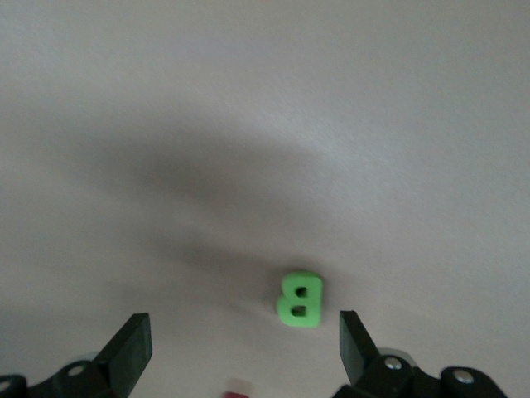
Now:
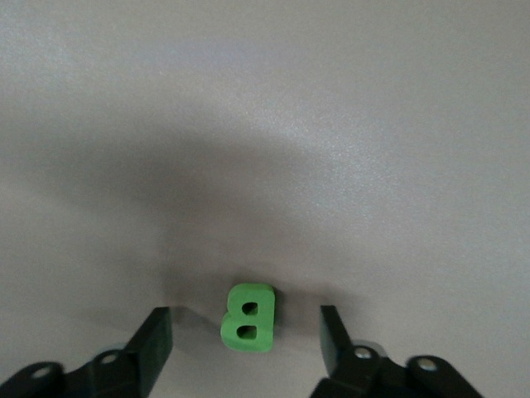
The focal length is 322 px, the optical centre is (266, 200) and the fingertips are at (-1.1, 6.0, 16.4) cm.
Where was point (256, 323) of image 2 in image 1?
[306, 303]
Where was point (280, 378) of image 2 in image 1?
[326, 349]
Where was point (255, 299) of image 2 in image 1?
[305, 284]
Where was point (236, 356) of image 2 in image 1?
[290, 329]
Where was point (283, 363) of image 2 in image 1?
[331, 336]
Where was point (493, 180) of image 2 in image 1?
[503, 184]
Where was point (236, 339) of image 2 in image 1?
[290, 316]
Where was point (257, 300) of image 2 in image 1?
[306, 285]
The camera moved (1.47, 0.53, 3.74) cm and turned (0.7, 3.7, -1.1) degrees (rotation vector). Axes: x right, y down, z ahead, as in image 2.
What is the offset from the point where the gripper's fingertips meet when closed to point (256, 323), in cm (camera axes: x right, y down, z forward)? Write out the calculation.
Same point in image 1: (306, 303)
Lens distortion: small
Corrected for the turn = (306, 303) rotated by (-0.7, -3.7, 1.1) degrees = (283, 307)
Shift in x = 283 - 256 = 27 px
Pixels from centre = 283 - 266 = 17 px
Depth = (focal length * move right - pixels from centre * move ahead) / shift = (322 * 1.47 - 17 * 3.74) / 27 = (473.34 - 63.58) / 27 = 409.76 / 27 = 15.2 cm
Right of the camera = (x - centre x) * depth / focal length = (256 - 266) * 15.2 / 322 = -0.5 cm
Down from the camera = (y - centre y) * depth / focal length = (323 - 200) * 15.2 / 322 = 5.8 cm
Offset = (right, down, depth) - fingertips = (-0.5, 5.8, 15.2) - (-1.1, 6.0, 16.4) = (0.6, -0.2, -1.2) cm
Between the fingers? yes
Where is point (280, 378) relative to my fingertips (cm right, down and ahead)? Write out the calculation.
Same point in image 1: (326, 349)
Lens distortion: small
Corrected for the turn = (326, 349) rotated by (-0.7, -3.7, 1.1) degrees = (302, 353)
Shift in y = 353 - 378 = -25 px
Pixels from centre = 353 - 200 = 153 px
Depth = (focal length * move down - pixels from centre * move ahead) / shift = (322 * 0.53 - 153 * 3.74) / (-25) = (170.66 - 572.22) / (-25) = -401.56 / (-25) = 16.1 cm
Right of the camera = (x - centre x) * depth / focal length = (280 - 266) * 16.1 / 322 = 0.7 cm
Down from the camera = (y - centre y) * depth / focal length = (378 - 200) * 16.1 / 322 = 8.9 cm
Offset = (right, down, depth) - fingertips = (0.7, 8.9, 16.1) - (-1.1, 6.0, 16.4) = (1.8, 2.9, -0.3) cm
Between the fingers? no
